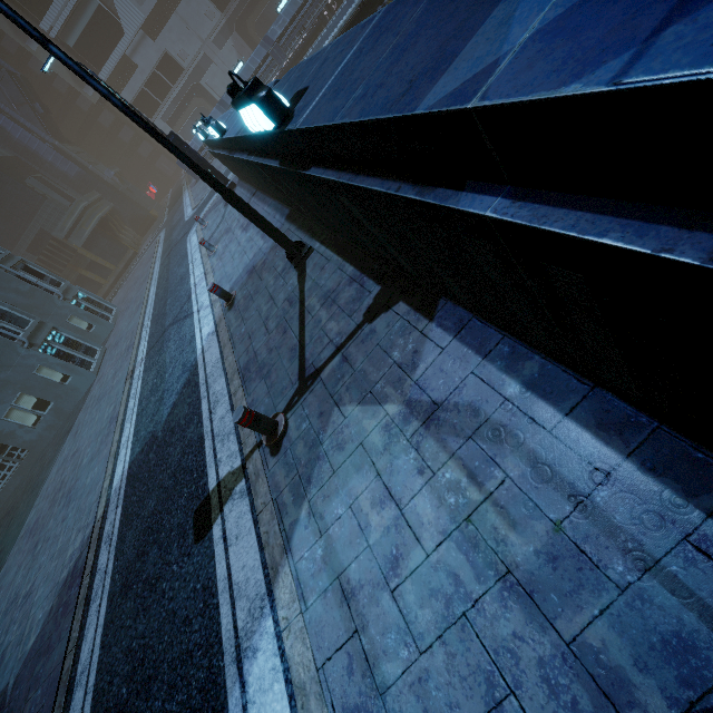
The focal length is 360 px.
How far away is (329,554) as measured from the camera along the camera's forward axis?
128 inches

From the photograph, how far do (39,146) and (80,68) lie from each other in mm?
49599

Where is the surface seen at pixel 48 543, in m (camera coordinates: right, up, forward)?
(-8.14, -4.93, 9.42)

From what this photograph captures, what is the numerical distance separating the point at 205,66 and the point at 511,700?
208 ft

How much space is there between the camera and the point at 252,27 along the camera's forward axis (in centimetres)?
4662

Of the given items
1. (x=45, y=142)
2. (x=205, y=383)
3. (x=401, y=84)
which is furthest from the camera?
(x=45, y=142)

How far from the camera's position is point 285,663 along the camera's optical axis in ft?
10.0

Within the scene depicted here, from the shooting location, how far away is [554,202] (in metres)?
1.24

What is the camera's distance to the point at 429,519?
9.05 feet

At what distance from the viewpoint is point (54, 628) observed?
21.4ft

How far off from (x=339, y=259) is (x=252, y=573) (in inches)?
177

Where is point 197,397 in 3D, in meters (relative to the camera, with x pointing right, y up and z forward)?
(-3.22, -0.83, 7.23)

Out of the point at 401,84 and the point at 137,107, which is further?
the point at 137,107

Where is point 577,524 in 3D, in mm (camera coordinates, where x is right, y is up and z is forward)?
(1319, -1000, 2127)

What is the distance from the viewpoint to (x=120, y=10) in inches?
1634

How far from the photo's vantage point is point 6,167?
33312mm

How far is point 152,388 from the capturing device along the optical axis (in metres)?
9.85

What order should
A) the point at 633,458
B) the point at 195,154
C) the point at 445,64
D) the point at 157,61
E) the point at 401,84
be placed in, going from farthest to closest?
the point at 157,61 → the point at 195,154 → the point at 633,458 → the point at 401,84 → the point at 445,64

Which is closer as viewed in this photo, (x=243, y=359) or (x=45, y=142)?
(x=243, y=359)

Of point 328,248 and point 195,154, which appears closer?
point 328,248

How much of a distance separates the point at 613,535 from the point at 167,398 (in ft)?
28.9

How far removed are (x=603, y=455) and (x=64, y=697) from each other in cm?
783

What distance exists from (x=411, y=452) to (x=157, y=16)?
215 ft
